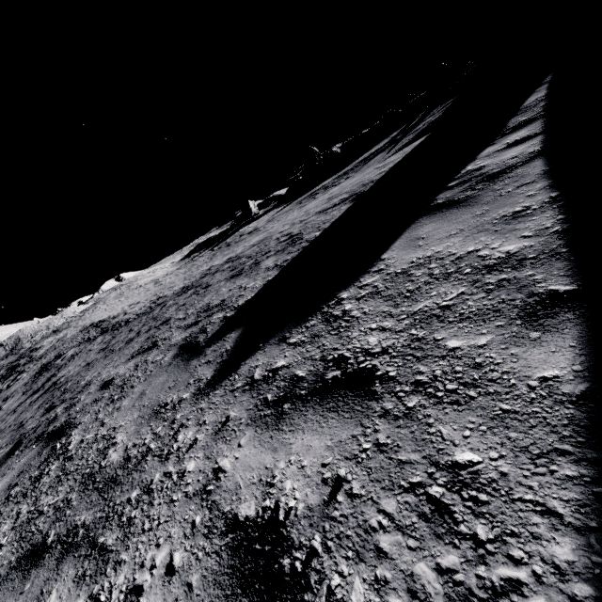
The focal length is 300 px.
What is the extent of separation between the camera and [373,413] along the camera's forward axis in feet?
5.64

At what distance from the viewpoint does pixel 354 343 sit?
241 cm

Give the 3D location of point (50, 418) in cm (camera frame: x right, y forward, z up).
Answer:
(-509, 612, -238)

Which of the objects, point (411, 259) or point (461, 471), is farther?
point (411, 259)

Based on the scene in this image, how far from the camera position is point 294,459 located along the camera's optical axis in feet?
5.75

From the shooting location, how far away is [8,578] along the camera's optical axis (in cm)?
228

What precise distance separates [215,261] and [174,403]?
17.8 meters

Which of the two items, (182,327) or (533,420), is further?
(182,327)

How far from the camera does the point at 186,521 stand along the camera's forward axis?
180cm

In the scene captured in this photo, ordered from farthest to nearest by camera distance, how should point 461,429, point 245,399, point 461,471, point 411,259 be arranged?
1. point 411,259
2. point 245,399
3. point 461,429
4. point 461,471

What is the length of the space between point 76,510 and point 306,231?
7.09 metres

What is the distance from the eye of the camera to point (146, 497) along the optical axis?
7.26 feet

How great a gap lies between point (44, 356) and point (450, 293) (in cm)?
2646

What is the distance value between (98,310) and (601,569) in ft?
118

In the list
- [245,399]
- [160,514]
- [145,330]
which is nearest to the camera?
[160,514]

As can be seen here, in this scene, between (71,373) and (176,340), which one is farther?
(71,373)

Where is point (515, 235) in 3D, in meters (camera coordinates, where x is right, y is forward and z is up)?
(1.74, 2.44, 0.53)

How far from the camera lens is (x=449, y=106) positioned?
12766 mm

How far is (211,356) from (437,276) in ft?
9.48

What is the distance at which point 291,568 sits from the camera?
4.16ft

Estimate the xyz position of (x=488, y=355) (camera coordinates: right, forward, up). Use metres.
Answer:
(1.01, 1.62, -0.29)

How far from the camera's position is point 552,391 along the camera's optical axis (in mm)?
1291

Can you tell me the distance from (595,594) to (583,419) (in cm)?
56
